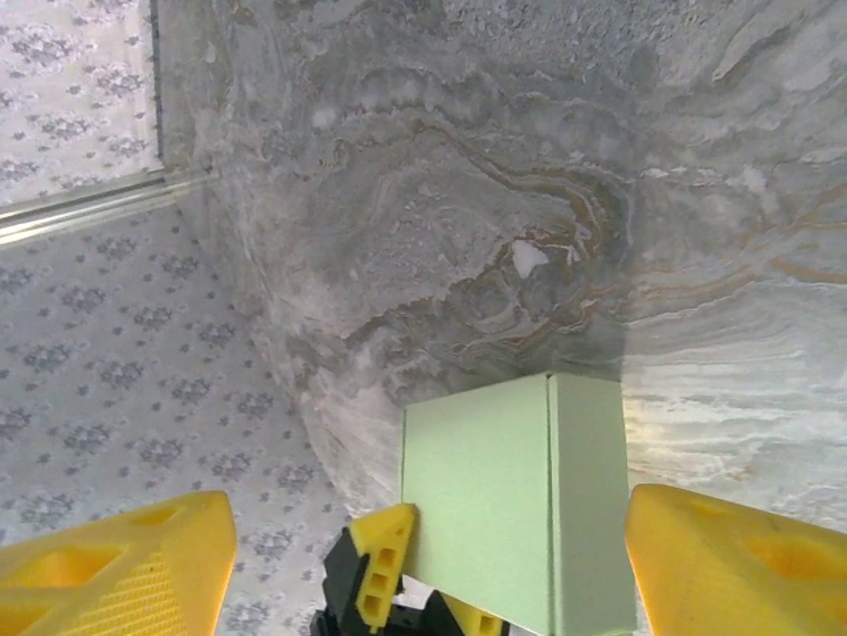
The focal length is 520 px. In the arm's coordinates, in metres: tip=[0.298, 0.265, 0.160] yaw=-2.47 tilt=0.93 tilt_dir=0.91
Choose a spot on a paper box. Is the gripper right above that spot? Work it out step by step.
Paper box: pixel (515, 504)
Going straight down, the gripper lands at: (782, 263)
Gap right in the image ≈ -0.040 m
Gap up in the image ≈ -0.114 m
Image right, in the arm's axes = (cos(yaw), sin(yaw)) = (cos(-2.47), sin(-2.47)) = (-0.783, -0.622)
Image up, in the arm's axes = (-sin(yaw), cos(yaw)) = (0.622, -0.783)
Move = gap right · image right + gap up · image up = -0.040 · (-0.783, -0.622) + (-0.114) · (0.622, -0.783) = (-0.040, 0.114) m
Goal = tip + move = (0.298, 0.265) + (-0.040, 0.114) = (0.258, 0.379) m
Length of the move = √((-0.040)² + 0.114²) = 0.121 m
Lined up (within 0.02 m)? 0.121 ≥ 0.02, so no
